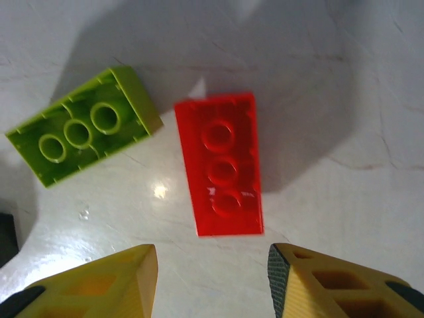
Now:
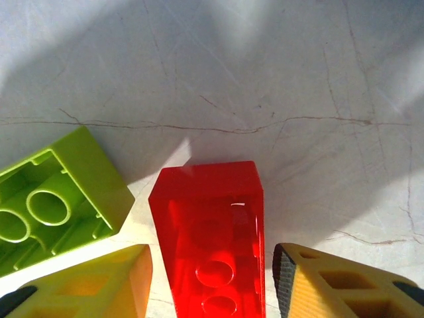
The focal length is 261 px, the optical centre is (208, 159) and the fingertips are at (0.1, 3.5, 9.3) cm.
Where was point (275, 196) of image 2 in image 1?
[271, 124]
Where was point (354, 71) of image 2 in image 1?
[325, 17]
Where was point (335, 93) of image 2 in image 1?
[312, 35]
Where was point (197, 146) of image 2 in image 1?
[210, 81]
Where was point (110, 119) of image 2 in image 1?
[147, 63]
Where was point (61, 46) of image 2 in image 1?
[117, 10]
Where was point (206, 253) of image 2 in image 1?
[216, 155]
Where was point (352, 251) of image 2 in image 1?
[339, 176]
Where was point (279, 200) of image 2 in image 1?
[274, 127]
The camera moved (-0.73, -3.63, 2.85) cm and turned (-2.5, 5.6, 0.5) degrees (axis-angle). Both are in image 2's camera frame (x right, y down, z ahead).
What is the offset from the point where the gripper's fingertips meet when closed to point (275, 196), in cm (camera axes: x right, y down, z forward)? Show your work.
Same point in image 1: (271, 124)
Lens distortion: small
Without the rotation = (271, 124) rotated by (2.5, -5.6, -0.5) degrees = (245, 113)
Shift in y = 113 - 196 = -83 px
Pixels from centre = 113 - 159 = -46 px
Depth = (focal length * move down - pixels from centre * move ahead) / shift = (261 * (-3.63) - (-46) * 2.85) / (-83) = (-947.43 - (-131.1)) / (-83) = -816.33 / (-83) = 9.8 cm
Right of the camera = (x - centre x) * depth / focal length = (275 - 208) * 9.8 / 261 = 2.5 cm
Down from the camera = (y - centre y) * depth / focal length = (196 - 159) * 9.8 / 261 = 1.4 cm
From the fingertips = (right, down, depth) - fingertips = (2.5, 1.4, 9.8) - (0.1, 3.5, 9.3) = (2.4, -2.1, 0.5) cm
Would the fingertips close on that exact spot? maybe
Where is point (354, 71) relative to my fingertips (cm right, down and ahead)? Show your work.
Same point in image 1: (325, 17)
Lens distortion: small
Without the rotation = (325, 17) rotated by (2.5, -5.6, -0.5) degrees = (297, 7)
Shift in y = 7 - 71 = -64 px
Pixels from centre = 7 - 159 = -152 px
Depth = (focal length * move down - pixels from centre * move ahead) / shift = (261 * (-3.63) - (-152) * 2.85) / (-64) = (-947.43 - (-433.2)) / (-64) = -514.23 / (-64) = 8.0 cm
Right of the camera = (x - centre x) * depth / focal length = (354 - 208) * 8.0 / 261 = 4.5 cm
Down from the camera = (y - centre y) * depth / focal length = (71 - 159) * 8.0 / 261 = -2.7 cm
From the fingertips = (right, down, depth) - fingertips = (4.5, -2.7, 8.0) - (0.1, 3.5, 9.3) = (4.4, -6.2, -1.3) cm
Would the fingertips close on that exact spot? no
